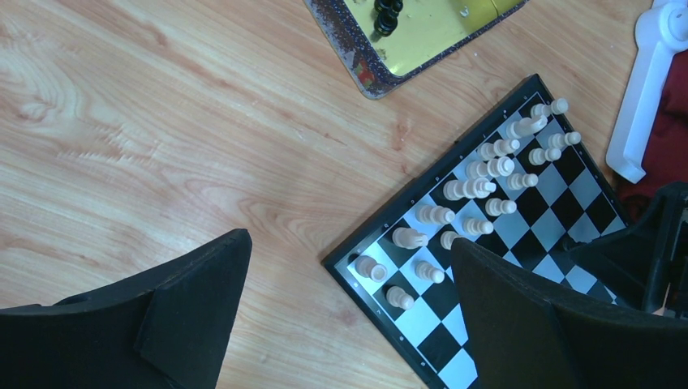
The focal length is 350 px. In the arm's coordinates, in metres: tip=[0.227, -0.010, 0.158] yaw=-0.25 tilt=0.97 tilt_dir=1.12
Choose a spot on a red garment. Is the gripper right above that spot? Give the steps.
Red garment: at (665, 160)
Spot straight below the gripper: (301, 232)
Offset right in the picture ≈ 0.371 m
Offset up in the picture ≈ 0.078 m
Picture right, in the arm's axes = (cos(yaw), sin(yaw)) = (cos(-0.25), sin(-0.25)) = (0.969, -0.247)
Picture up, in the arm's axes = (-sin(yaw), cos(yaw)) = (0.247, 0.969)
Move = offset right × picture right + offset up × picture up = 0.371 × (0.969, -0.247) + 0.078 × (0.247, 0.969) = (0.379, -0.016) m
Target = tip + move = (0.227, -0.010) + (0.379, -0.016) = (0.606, -0.026) m
Length of the move = √(0.379² + (-0.016)²) = 0.379 m
Lined up (within 0.02 m)? 0.379 ≥ 0.02, so no
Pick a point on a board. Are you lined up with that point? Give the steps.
Board: at (569, 208)
Spot straight below the gripper: (301, 232)
Offset right in the picture ≈ 0.267 m
Offset up in the picture ≈ 0.026 m
Picture right, in the arm's axes = (cos(yaw), sin(yaw)) = (cos(-0.25), sin(-0.25)) = (0.969, -0.247)
Picture up, in the arm's axes = (-sin(yaw), cos(yaw)) = (0.247, 0.969)
Move = offset right × picture right + offset up × picture up = 0.267 × (0.969, -0.247) + 0.026 × (0.247, 0.969) = (0.265, -0.041) m
Target = tip + move = (0.227, -0.010) + (0.265, -0.041) = (0.492, -0.051) m
Length of the move = √(0.265² + (-0.041)²) = 0.268 m
Lined up (within 0.02 m)? 0.268 ≥ 0.02, so no
